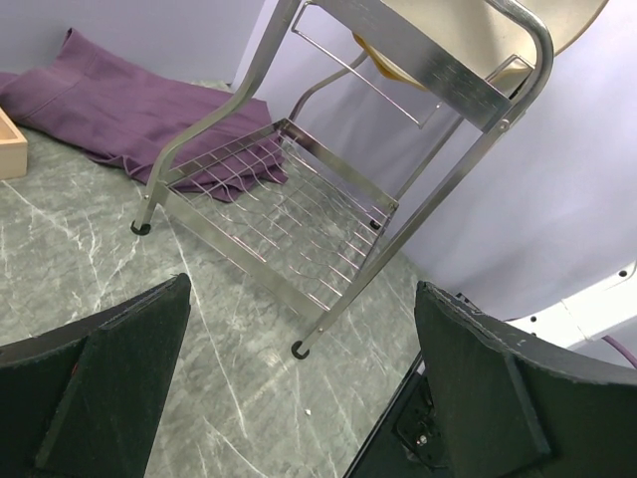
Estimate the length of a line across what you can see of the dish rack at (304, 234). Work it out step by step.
True span ≈ 20.3 cm
Edges: (253, 60), (438, 204)
Span in the image = √((438 - 253)² + (204 - 60)²) = 234 px
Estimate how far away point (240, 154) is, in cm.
65.1
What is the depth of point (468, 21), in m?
0.319
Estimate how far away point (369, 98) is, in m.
0.760
